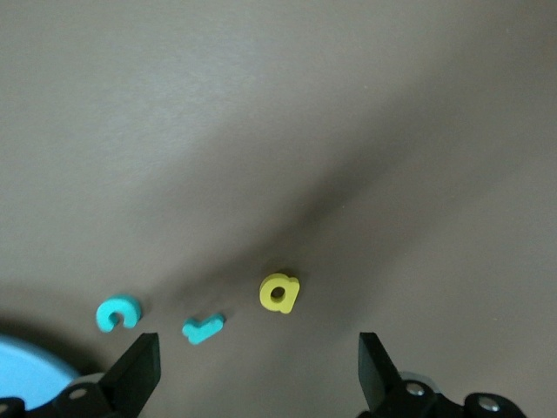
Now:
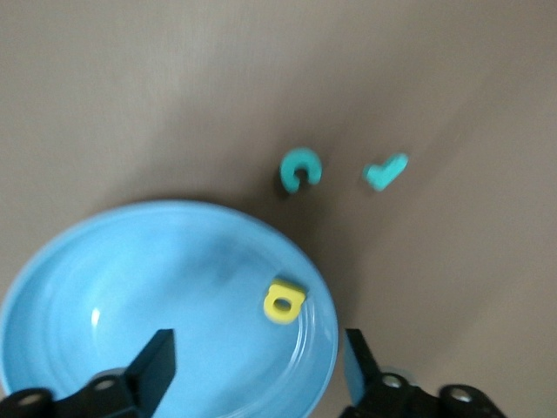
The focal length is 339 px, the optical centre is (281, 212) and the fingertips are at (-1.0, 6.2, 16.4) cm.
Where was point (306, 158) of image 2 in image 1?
[122, 309]
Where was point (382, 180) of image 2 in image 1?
[197, 337]
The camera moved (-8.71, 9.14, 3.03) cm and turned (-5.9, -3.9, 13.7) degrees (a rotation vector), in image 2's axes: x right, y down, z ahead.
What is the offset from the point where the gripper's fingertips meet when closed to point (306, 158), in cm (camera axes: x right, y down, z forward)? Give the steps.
Match in image 1: (122, 309)
Lens distortion: small
Without the rotation = (122, 309) rotated by (5.9, 3.9, -13.7) degrees = (175, 301)
Shift in y = 301 − 158 = 143 px
Pixels from centre = 301 − 212 = 89 px
Depth = (focal length × move down − pixels from centre × move ahead) / shift = (339 × 9.14 − 89 × 3.03) / 143 = (3098.46 − 269.67) / 143 = 2828.79 / 143 = 19.8 cm
Right of the camera = (x − centre x) × depth / focal length = (306 − 281) × 19.8 / 339 = 1.5 cm
Down from the camera = (y − centre y) × depth / focal length = (158 − 212) × 19.8 / 339 = -3.2 cm
Offset = (right, down, depth) − fingertips = (1.5, -3.2, 19.8) − (-1.0, 6.2, 16.4) = (2.5, -9.4, 3.4) cm
Between the fingers? no
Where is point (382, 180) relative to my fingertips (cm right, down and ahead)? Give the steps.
Match in image 1: (197, 337)
Lens distortion: small
Without the rotation = (197, 337) rotated by (5.9, 3.9, -13.7) degrees = (250, 311)
Shift in x = 250 − 382 = -132 px
Pixels from centre = 250 − 281 = -31 px
Depth = (focal length × move right − pixels from centre × move ahead) / shift = (339 × (-8.71) − (-31) × 3.03) / (-132) = (-2952.69 − (-93.93)) / (-132) = -2858.76 / (-132) = 21.7 cm
Right of the camera = (x − centre x) × depth / focal length = (382 − 281) × 21.7 / 339 = 6.5 cm
Down from the camera = (y − centre y) × depth / focal length = (180 − 212) × 21.7 / 339 = -2.0 cm
Offset = (right, down, depth) − fingertips = (6.5, -2.0, 21.7) − (-1.0, 6.2, 16.4) = (7.5, -8.2, 5.3) cm
Between the fingers? no
